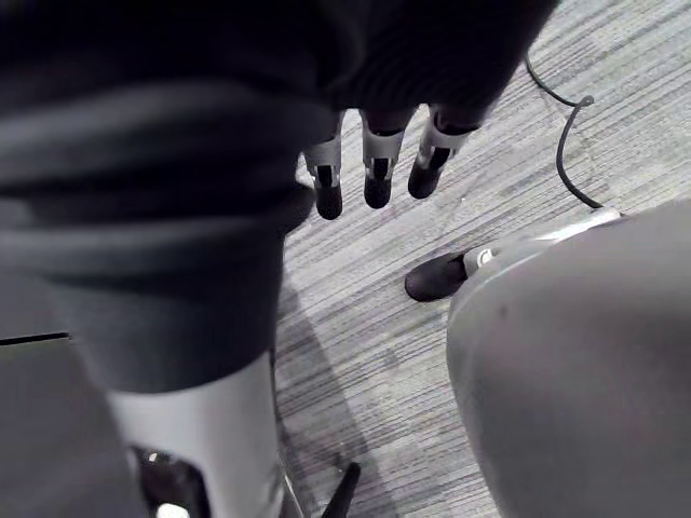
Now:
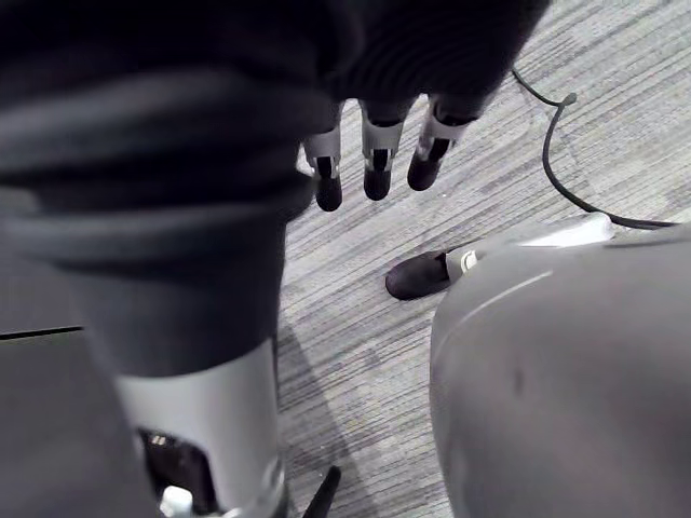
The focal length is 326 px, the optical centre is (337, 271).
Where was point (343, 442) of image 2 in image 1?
[363, 440]
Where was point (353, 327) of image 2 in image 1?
[372, 327]
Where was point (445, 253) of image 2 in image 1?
[463, 253]
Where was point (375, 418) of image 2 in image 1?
[394, 416]
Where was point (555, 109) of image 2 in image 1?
[571, 111]
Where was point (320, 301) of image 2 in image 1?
[340, 302]
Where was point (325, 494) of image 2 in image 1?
[346, 489]
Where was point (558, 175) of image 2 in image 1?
[578, 178]
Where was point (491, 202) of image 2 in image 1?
[510, 205]
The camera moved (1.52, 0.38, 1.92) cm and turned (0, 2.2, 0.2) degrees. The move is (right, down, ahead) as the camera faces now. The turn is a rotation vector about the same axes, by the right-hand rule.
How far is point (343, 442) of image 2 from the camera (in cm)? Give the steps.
In image 1: (363, 440)
Lens distortion: small
With the camera's turn undone = (363, 440) rotated by (0, -2.2, -0.2) degrees = (351, 440)
Shift in x = 351 - 343 = 8 px, too small to triangulate
Estimated depth ≈ 62.9 cm
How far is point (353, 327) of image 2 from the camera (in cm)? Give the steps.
In image 1: (372, 327)
Lens distortion: small
With the camera's turn undone = (372, 327) rotated by (0, -2.2, -0.2) degrees = (360, 327)
Shift in x = 360 - 353 = 7 px, too small to triangulate
Estimated depth ≈ 63.4 cm
